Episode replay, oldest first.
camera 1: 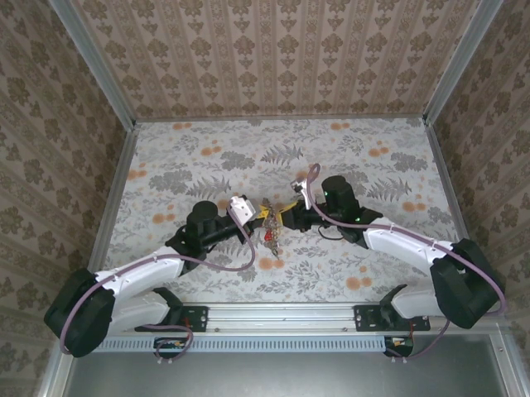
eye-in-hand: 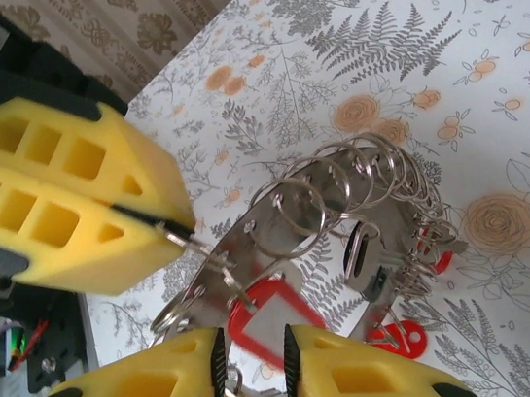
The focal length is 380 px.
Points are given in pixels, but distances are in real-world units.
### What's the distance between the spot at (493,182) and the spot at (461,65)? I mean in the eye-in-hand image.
10.9 cm

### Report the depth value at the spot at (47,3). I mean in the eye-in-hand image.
52.8 cm

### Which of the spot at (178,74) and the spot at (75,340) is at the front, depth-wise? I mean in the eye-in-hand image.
the spot at (75,340)

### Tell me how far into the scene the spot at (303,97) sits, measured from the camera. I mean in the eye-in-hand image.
37.5 cm

